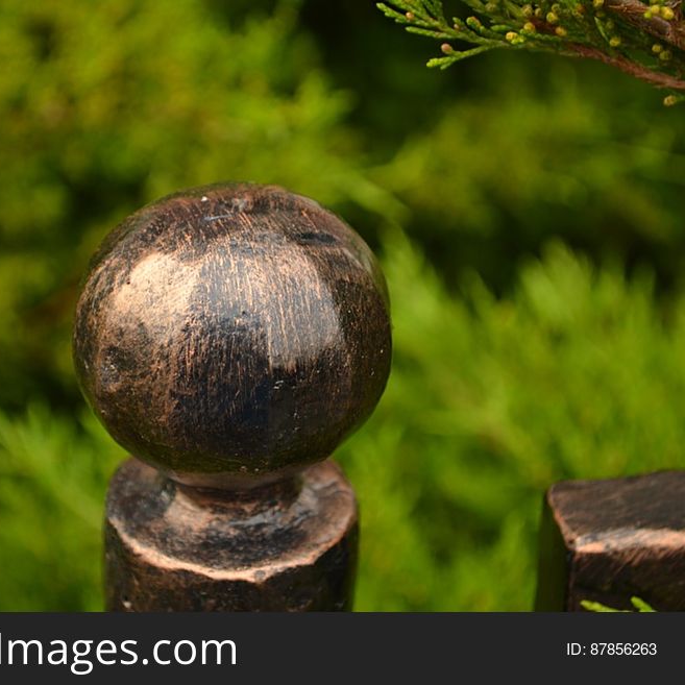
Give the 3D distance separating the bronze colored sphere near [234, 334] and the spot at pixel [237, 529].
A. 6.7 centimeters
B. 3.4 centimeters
A. 6.7 centimeters
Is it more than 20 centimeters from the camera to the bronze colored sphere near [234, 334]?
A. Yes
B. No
A. Yes
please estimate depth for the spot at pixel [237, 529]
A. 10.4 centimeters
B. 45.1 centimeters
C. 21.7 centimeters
B. 45.1 centimeters
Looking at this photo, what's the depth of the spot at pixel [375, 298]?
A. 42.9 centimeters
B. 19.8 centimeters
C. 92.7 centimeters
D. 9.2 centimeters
A. 42.9 centimeters
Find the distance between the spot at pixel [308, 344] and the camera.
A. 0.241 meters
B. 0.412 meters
B. 0.412 meters
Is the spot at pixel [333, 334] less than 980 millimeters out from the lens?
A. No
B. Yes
B. Yes
